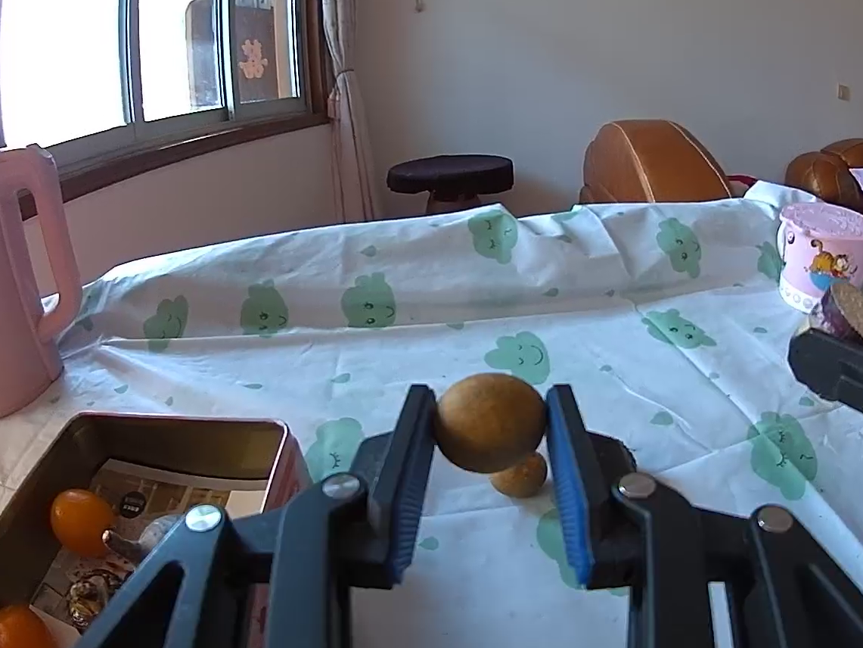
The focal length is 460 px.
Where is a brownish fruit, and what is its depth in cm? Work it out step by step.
Location: (492, 418)
Endpoints: (490, 373), (490, 473)
Span in the image = 473 - 373 = 100 px
Actual span ≈ 2.5 cm
Depth = focal length · actual span / span in the image = 460 · 2.5 / 100 = 11.5 cm
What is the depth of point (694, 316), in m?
0.355
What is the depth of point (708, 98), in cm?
217.9
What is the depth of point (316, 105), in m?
2.098
